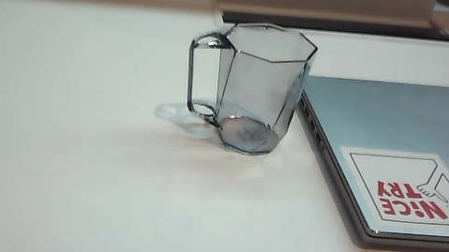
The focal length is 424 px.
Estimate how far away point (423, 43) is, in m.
0.660
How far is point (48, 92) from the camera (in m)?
0.463
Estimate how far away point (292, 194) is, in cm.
36.1
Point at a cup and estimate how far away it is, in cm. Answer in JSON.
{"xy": [259, 84], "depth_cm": 35.5}
